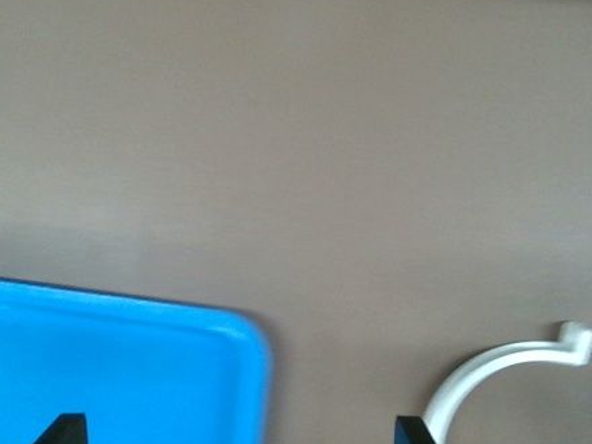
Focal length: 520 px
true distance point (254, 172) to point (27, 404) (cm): 25
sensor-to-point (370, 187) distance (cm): 39
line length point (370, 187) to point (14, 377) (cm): 31
